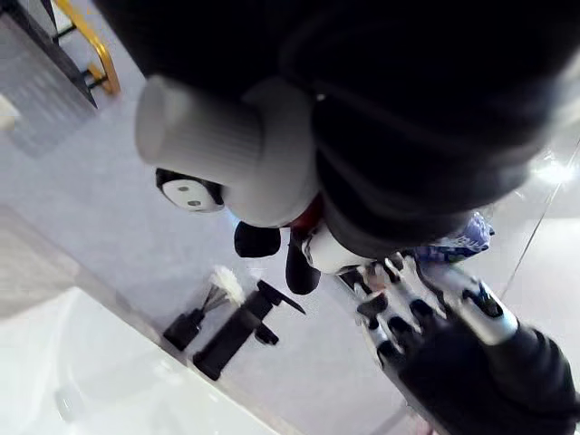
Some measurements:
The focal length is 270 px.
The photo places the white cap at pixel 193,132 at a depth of 2.5 inches.
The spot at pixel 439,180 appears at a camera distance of 2.6 inches.
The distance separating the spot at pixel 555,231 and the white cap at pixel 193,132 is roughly 44.8 inches.
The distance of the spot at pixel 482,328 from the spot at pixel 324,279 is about 17.9 inches.
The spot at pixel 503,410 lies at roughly 5.2 inches from the camera.
